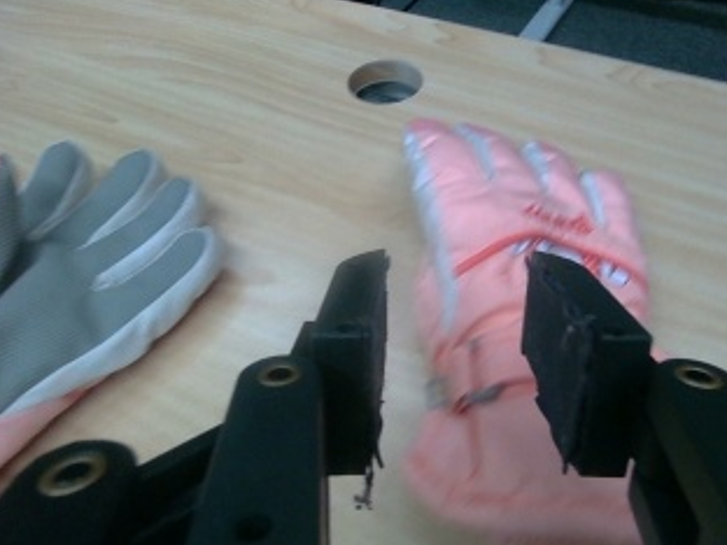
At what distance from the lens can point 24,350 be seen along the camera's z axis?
200mm

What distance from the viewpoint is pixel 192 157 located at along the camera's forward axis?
0.309 metres

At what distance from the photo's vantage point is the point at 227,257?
0.261 meters

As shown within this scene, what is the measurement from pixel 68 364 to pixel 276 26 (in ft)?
0.966

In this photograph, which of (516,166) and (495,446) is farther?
(516,166)

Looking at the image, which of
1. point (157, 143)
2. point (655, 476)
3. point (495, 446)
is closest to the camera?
point (655, 476)

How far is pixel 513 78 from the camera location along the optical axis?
32.6 cm

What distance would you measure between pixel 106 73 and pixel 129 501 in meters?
0.387

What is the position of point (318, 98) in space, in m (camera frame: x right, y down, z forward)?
(-0.029, -0.113, 0.332)

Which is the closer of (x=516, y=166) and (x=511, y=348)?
(x=511, y=348)

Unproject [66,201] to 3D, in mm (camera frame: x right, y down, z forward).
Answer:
(-144, -35, 260)

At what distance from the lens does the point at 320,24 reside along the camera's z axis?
1.269 ft

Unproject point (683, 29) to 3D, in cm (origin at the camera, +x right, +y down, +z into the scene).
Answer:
(91.0, -69.3, 135.4)

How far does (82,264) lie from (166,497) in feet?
0.629

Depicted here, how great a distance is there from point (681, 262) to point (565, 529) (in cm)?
15.8

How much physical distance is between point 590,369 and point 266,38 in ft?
1.239

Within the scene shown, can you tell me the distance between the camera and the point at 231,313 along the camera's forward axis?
0.791 ft

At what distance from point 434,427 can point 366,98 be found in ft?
0.788

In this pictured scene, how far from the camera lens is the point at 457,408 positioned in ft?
0.540

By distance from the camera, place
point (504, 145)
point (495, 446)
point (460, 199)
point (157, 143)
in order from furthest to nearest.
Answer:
point (157, 143) → point (504, 145) → point (460, 199) → point (495, 446)

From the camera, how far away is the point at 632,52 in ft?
4.295

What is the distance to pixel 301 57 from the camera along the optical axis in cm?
36.2
